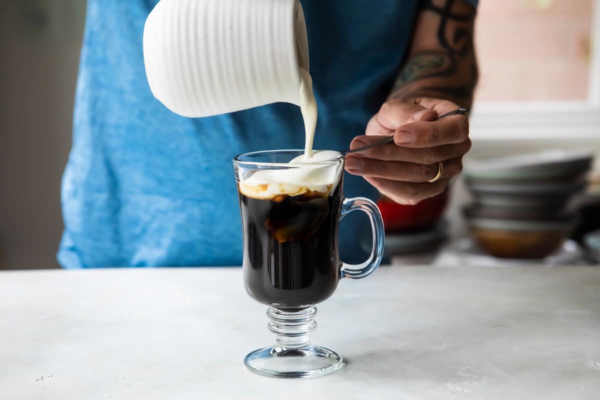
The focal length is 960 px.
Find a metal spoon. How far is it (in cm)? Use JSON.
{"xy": [391, 137], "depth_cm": 66.1}
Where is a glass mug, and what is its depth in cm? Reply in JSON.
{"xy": [296, 258], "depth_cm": 61.5}
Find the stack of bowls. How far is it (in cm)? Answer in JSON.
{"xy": [524, 201], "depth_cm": 118.0}
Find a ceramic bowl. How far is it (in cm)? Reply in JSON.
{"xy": [531, 166], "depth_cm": 116.3}
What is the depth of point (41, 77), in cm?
118.4
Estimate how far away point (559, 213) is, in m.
1.182
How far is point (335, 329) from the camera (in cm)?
67.1
